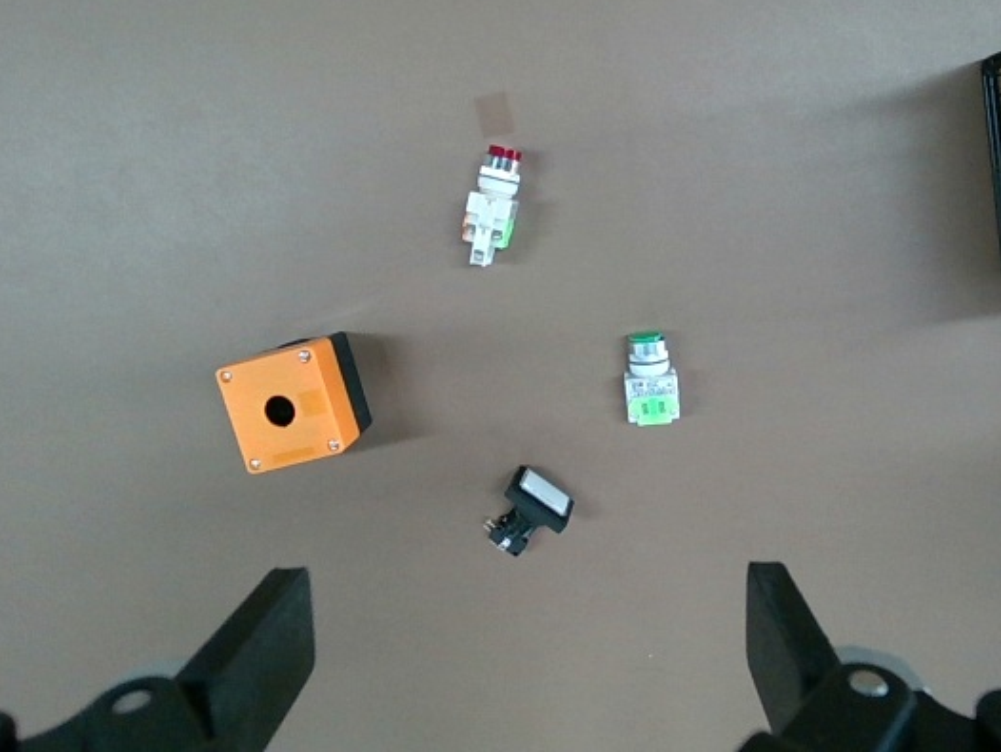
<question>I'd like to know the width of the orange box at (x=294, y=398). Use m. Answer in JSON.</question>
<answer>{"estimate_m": 0.089}</answer>
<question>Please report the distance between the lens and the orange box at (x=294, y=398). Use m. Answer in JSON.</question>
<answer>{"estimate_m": 0.494}</answer>
